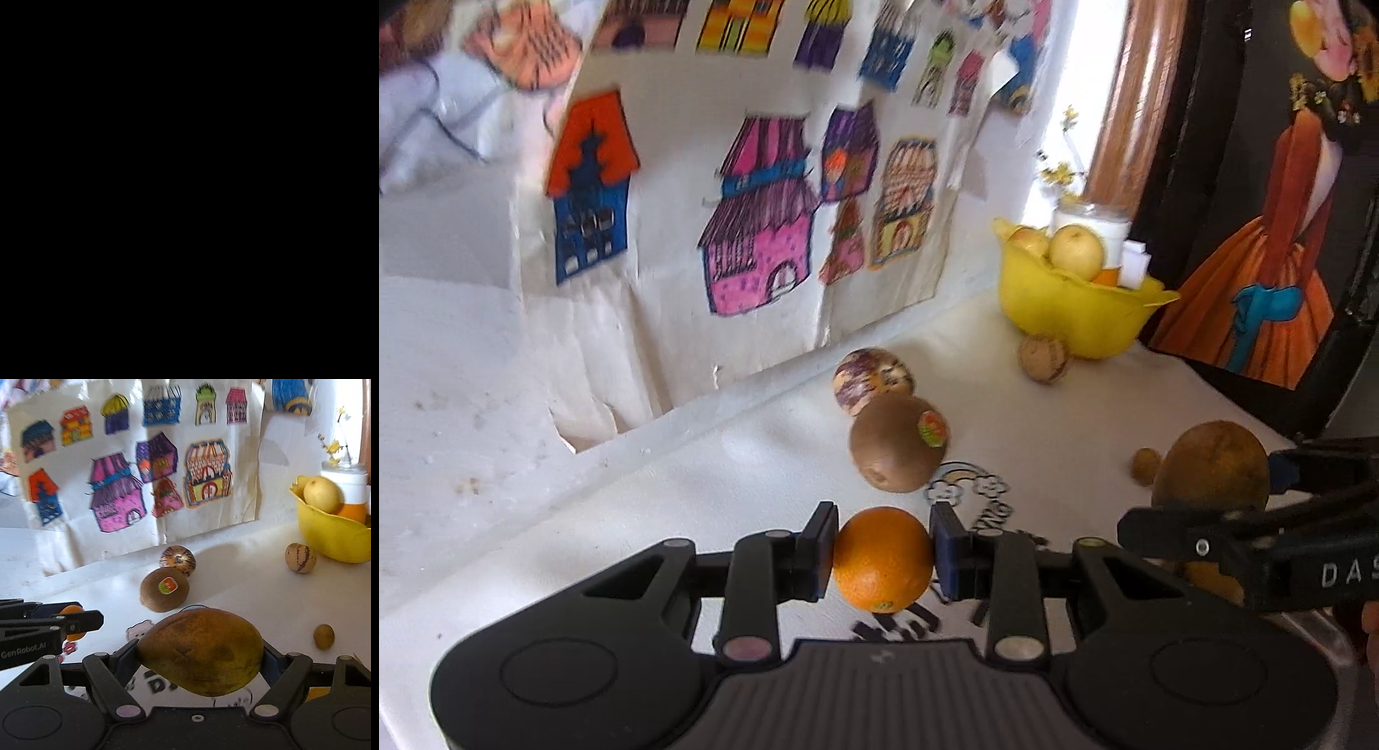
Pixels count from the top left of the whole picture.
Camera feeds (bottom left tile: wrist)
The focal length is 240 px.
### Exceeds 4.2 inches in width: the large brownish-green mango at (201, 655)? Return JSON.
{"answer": false}

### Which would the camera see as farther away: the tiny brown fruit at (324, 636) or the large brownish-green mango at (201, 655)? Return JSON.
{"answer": "tiny brown fruit"}

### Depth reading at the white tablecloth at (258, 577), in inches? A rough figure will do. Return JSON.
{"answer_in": 14}

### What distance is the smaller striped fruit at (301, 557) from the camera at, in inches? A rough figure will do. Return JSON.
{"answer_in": 13}

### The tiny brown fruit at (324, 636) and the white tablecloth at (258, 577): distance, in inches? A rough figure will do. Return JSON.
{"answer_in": 6}

